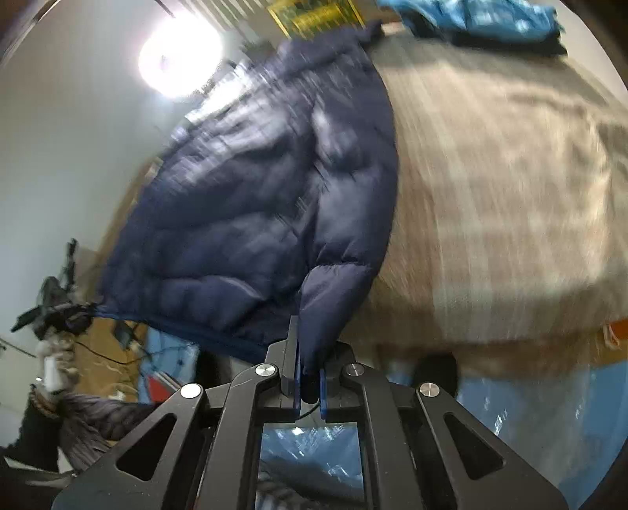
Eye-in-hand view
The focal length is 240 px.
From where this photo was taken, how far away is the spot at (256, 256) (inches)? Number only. 5.4
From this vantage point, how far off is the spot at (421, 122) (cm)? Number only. 15.3
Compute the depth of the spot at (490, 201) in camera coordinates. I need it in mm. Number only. 106
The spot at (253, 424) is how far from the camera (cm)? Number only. 5.3
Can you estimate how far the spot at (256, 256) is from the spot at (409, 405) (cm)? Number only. 10.9
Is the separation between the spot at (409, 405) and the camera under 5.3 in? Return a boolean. True
